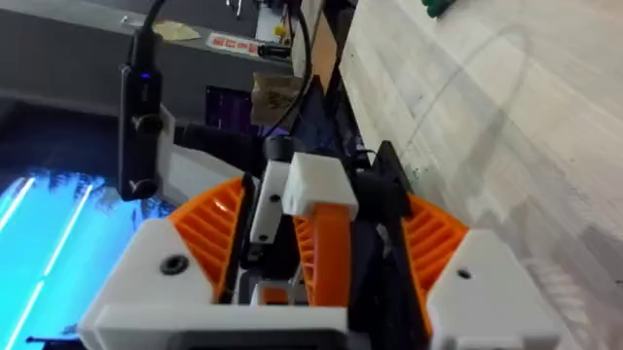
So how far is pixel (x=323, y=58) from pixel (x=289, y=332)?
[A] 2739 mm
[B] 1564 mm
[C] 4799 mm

B

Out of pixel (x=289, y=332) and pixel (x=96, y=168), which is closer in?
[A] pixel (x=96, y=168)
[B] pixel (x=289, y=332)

B

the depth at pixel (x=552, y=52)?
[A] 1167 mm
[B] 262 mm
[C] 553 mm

B

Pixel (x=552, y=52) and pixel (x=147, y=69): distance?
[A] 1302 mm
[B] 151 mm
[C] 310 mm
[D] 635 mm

C

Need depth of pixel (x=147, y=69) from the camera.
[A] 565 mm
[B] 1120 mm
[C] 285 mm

C

